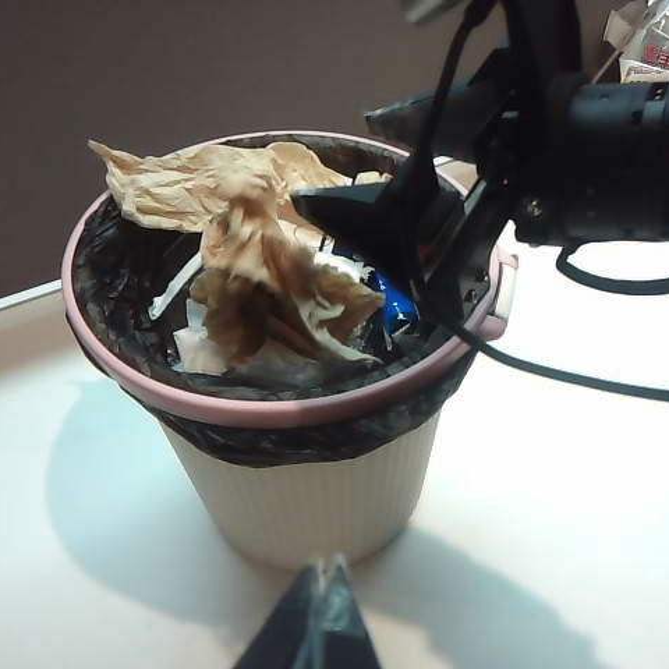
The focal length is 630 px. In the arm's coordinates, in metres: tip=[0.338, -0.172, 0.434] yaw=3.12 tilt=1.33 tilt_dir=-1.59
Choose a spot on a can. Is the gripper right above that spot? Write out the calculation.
Can: pixel (300, 474)
Where the gripper would land: below the picture
Gap right in the picture: about -0.041 m
Gap up in the picture: about 0.170 m
Picture right, in the arm's axes = (cos(yaw), sin(yaw)) = (cos(3.12), sin(3.12)) = (-1.000, 0.022)
Picture up, in the arm's axes = (-sin(yaw), cos(yaw)) = (-0.022, -1.000)
Move = gap right * picture right + gap up * picture up = -0.041 * (-1.000, 0.022) + 0.170 * (-0.022, -1.000) = (0.037, -0.171) m
Goal = tip + move = (0.338, -0.172) + (0.037, -0.171) = (0.375, -0.343) m
Length of the move = sqrt(0.037^2 + (-0.171)^2) = 0.175 m
Lined up (within 0.02 m)? 0.175 >= 0.02, so no
